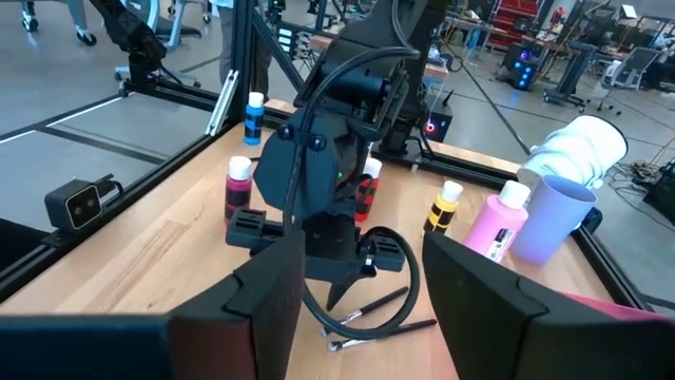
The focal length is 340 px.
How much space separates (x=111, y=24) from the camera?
2.285 ft

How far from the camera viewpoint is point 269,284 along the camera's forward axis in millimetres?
70

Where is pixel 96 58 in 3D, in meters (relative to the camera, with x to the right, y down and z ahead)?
(-2.322, -1.248, 3.294)

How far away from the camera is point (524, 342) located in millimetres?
59

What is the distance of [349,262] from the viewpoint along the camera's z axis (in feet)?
0.938

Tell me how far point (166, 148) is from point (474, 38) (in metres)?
4.779

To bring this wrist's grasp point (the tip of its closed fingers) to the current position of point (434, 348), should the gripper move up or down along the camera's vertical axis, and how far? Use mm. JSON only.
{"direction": "down", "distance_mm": 161}

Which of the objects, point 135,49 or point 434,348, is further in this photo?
point 135,49

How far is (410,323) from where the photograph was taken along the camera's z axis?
1.295ft

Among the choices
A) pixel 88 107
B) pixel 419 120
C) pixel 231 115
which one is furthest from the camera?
pixel 88 107

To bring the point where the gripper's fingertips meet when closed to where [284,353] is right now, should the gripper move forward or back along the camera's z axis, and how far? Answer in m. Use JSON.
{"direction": "back", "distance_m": 0.028}

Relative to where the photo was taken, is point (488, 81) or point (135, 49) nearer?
point (135, 49)

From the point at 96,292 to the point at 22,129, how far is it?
240.6 cm

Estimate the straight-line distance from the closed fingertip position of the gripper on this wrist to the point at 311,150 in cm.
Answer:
14.3

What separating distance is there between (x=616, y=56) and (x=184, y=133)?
5587 millimetres

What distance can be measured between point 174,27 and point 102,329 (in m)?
3.253

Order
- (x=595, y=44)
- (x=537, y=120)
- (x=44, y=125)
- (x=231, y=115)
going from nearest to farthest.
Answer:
1. (x=231, y=115)
2. (x=44, y=125)
3. (x=537, y=120)
4. (x=595, y=44)

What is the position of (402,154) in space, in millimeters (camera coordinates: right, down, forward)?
(145, -71, 744)

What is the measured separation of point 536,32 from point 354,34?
225.92 inches

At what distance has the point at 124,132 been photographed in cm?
226.2

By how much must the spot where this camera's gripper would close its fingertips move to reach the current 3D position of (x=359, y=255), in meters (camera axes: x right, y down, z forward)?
(0.010, 0.040, 0.186)

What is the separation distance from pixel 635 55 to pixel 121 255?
6.337 metres

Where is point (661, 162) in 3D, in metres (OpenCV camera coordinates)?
(3.487, -0.268, 3.630)

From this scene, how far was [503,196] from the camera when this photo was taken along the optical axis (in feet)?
1.291

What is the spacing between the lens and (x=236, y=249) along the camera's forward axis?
44.4cm

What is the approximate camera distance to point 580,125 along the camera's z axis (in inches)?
23.93

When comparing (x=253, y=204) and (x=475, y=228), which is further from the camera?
(x=253, y=204)
